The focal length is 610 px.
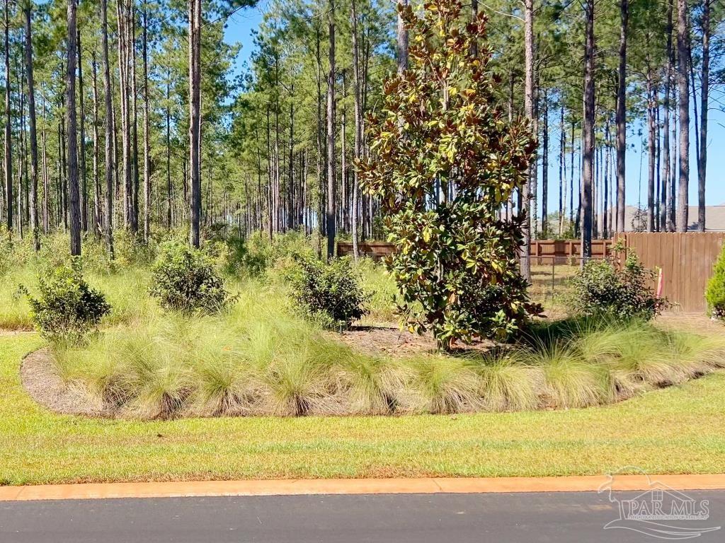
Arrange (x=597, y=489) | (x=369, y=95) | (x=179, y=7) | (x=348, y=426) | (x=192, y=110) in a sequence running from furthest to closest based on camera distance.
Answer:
(x=369, y=95), (x=179, y=7), (x=192, y=110), (x=348, y=426), (x=597, y=489)

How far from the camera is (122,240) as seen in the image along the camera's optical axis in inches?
884

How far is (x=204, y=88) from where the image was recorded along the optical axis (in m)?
32.0

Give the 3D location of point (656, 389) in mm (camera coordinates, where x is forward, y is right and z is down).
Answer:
(8594, 4164, 1679)

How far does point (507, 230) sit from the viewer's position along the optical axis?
356 inches

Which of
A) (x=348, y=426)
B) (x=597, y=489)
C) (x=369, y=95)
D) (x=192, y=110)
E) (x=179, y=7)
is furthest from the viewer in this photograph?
(x=369, y=95)

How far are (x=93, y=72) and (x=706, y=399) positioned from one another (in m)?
32.7

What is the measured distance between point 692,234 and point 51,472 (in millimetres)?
15934

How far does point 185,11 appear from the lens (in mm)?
25391

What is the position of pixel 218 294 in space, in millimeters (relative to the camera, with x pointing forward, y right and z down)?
(11445, -2716, 434)

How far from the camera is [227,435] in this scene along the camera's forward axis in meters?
6.55

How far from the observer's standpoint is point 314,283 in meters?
10.5

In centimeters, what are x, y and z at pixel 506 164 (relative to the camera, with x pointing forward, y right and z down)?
(875, 208, -155)

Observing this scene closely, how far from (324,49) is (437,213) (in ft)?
87.8

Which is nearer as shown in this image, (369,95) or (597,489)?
(597,489)

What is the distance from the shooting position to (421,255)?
9.03m

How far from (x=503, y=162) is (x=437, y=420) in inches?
149

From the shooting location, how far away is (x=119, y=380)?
7695 millimetres

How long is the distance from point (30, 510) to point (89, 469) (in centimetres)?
82

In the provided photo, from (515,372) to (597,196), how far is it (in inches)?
2525

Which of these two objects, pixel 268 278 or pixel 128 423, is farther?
pixel 268 278

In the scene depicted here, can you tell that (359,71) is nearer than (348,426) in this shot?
No

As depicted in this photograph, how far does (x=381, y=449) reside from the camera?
5836mm
